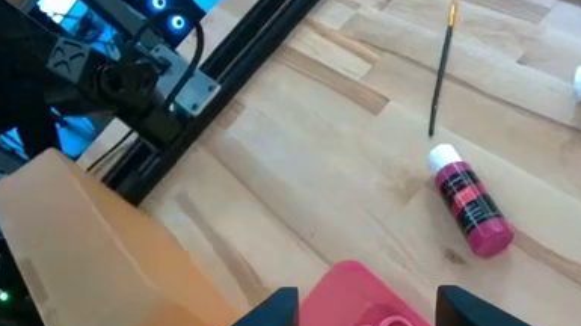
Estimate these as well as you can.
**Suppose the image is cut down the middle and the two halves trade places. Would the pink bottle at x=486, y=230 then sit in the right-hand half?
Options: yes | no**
no

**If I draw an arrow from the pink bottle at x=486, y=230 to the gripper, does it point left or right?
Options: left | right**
left

